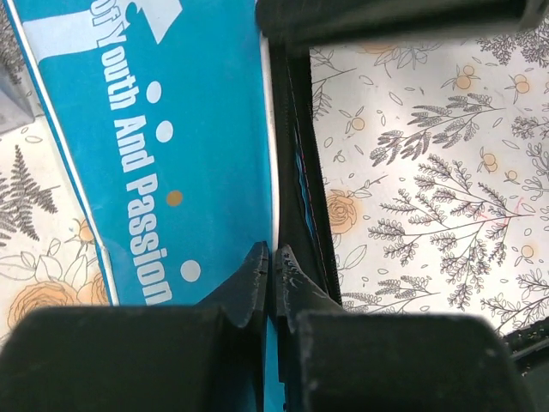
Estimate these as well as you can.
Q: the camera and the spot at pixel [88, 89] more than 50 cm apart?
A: no
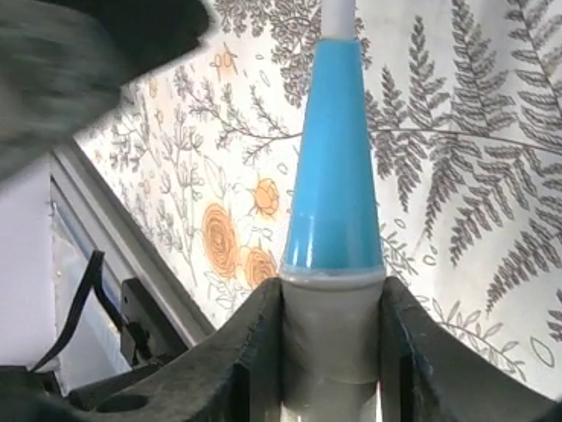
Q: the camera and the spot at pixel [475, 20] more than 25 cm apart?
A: no
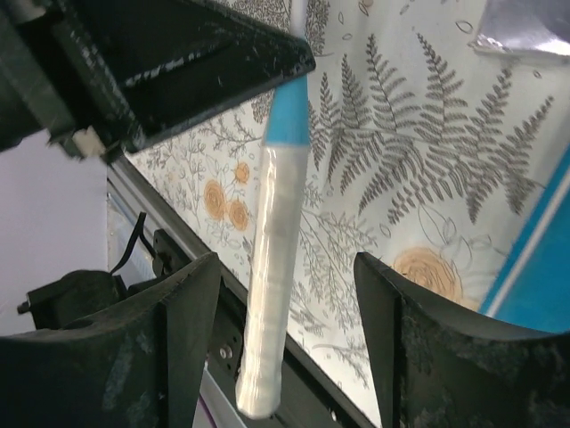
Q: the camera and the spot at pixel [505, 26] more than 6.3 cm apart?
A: yes
